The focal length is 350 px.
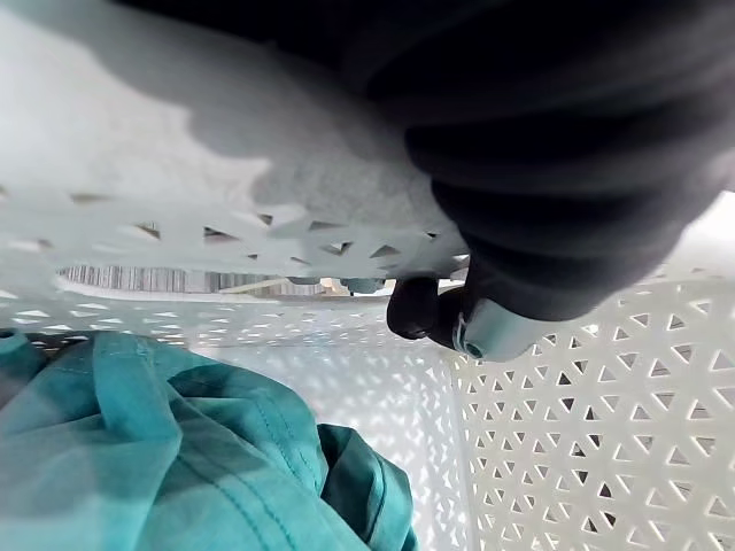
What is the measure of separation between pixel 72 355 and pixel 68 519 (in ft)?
0.19

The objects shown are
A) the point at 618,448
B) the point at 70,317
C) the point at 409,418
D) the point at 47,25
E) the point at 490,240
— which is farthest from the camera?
the point at 409,418

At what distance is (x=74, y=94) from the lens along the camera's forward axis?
1.62 inches

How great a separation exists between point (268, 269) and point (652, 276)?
13.7 centimetres

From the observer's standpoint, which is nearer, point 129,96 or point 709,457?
point 129,96

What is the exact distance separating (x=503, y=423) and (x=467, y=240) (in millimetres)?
194

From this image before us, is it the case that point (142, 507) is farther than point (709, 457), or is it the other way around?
point (709, 457)

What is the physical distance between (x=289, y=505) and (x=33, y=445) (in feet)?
0.21

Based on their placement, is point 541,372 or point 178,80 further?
point 541,372

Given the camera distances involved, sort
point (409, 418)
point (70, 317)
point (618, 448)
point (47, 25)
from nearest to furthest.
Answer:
point (47, 25)
point (70, 317)
point (618, 448)
point (409, 418)

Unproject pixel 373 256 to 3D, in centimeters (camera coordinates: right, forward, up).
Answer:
(-0.1, 8.7, 0.8)

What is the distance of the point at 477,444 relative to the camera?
245 millimetres

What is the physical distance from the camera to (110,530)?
7.1 cm

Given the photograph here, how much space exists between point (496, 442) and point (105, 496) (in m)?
0.21

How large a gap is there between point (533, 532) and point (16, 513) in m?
0.23

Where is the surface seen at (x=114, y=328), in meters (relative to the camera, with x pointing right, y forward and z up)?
(-0.090, 0.120, -0.014)

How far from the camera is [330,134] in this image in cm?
5.1

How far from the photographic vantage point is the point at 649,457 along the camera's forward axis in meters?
0.15

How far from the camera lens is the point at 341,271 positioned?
9.3cm

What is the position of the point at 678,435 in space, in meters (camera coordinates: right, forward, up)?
(0.120, 0.137, -0.059)

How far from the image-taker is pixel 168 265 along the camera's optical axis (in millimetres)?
81

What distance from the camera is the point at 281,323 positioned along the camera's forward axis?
0.16 m

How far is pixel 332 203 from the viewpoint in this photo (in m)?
0.07
